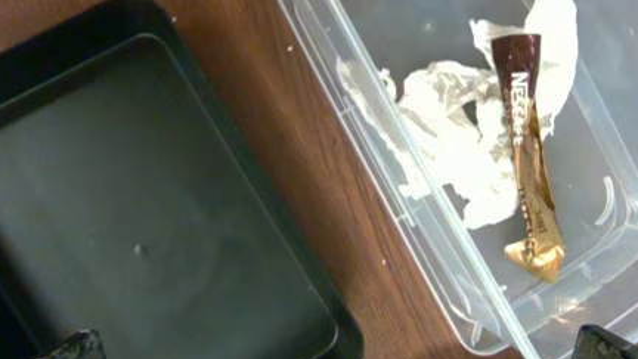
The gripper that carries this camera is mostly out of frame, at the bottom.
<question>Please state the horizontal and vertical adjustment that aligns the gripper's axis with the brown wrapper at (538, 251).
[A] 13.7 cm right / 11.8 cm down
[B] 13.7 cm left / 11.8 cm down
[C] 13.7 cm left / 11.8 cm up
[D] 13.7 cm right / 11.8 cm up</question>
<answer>[A]</answer>
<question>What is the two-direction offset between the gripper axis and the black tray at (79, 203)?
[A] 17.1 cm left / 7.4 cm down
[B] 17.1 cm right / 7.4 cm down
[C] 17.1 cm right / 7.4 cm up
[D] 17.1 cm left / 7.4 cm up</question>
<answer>[A]</answer>
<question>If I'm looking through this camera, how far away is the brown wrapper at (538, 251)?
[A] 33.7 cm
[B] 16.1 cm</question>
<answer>[A]</answer>
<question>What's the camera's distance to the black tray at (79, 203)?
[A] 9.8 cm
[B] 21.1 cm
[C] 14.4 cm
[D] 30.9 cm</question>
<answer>[D]</answer>
